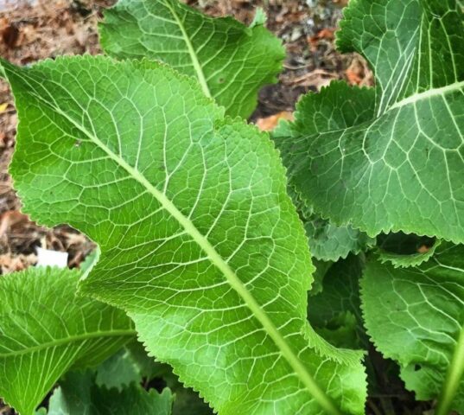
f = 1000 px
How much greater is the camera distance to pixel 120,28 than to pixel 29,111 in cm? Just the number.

16.4

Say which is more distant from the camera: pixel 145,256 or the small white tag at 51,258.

small white tag at 51,258

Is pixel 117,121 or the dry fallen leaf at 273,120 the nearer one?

pixel 117,121

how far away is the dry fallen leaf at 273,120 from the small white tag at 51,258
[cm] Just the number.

23.5

